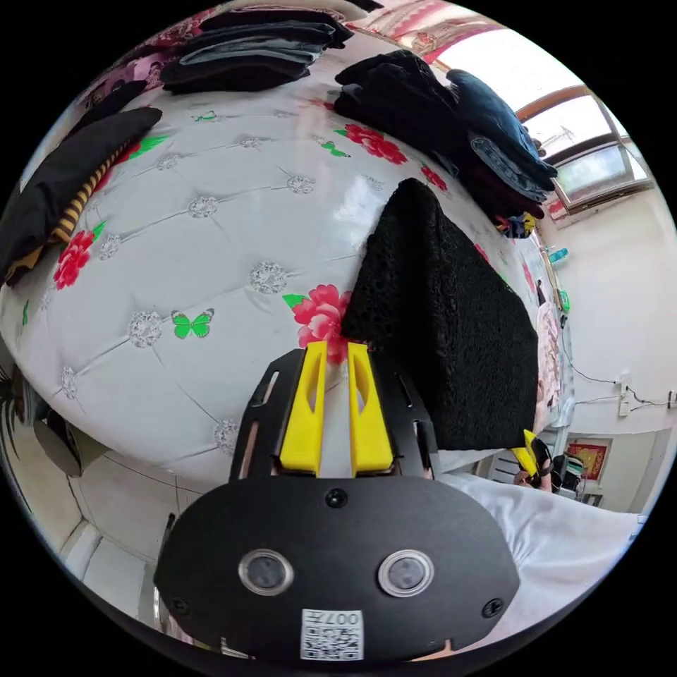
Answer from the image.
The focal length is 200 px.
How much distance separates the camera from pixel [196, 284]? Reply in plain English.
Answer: The z-distance from the camera to pixel [196, 284] is 145 millimetres.
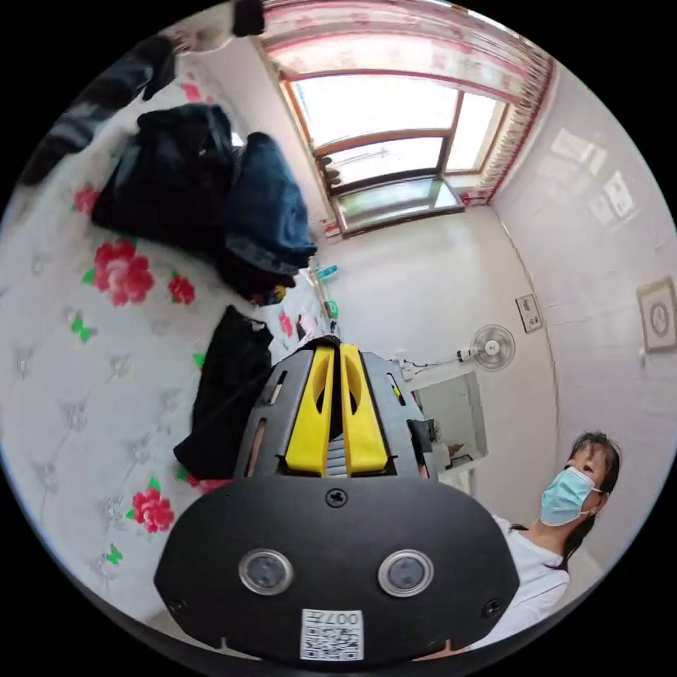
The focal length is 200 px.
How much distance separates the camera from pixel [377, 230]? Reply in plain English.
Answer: The z-distance from the camera to pixel [377, 230] is 2102 millimetres.
